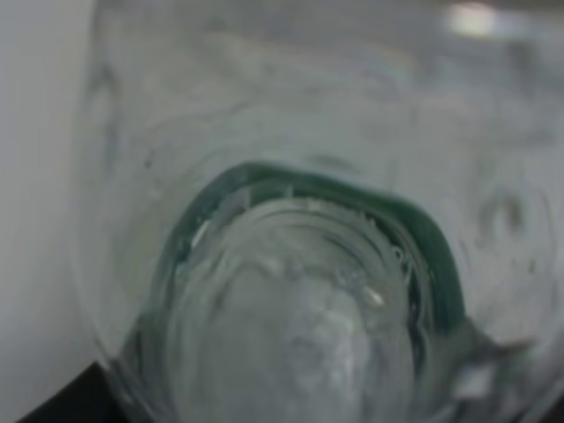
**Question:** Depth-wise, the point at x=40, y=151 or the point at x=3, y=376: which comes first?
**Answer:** the point at x=3, y=376

